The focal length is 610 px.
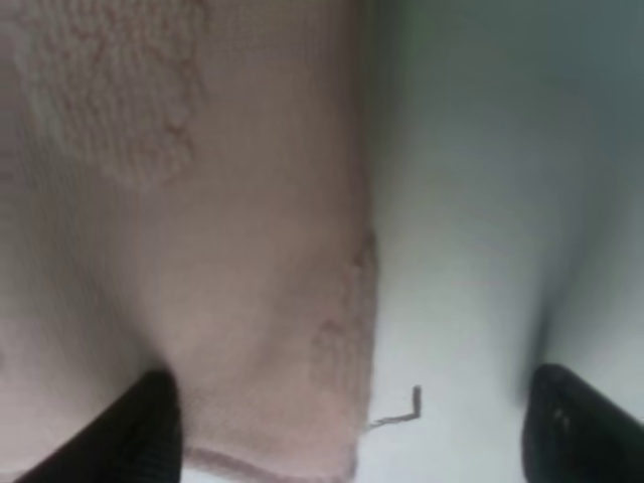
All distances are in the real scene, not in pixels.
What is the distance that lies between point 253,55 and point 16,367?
0.242 ft

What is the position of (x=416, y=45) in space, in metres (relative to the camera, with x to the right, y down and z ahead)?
(0.014, -0.029, 0.091)

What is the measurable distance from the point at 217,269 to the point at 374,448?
0.163 ft

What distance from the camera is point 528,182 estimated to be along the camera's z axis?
100mm

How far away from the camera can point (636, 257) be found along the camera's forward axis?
106 mm

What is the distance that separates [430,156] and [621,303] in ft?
0.148

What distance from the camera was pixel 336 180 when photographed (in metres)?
0.099

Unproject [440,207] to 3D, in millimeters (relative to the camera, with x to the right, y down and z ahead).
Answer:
(20, -5, 102)

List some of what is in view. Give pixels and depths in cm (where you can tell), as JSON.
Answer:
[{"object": "loose thread", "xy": [417, 407]}, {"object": "pink towel", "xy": [202, 251], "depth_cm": 10.5}]

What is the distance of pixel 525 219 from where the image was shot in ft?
0.339

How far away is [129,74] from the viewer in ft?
0.304

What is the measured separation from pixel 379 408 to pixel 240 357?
2.9cm

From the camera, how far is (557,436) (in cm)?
10.1

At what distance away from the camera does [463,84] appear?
3.69 inches

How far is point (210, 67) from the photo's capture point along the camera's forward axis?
0.304 feet
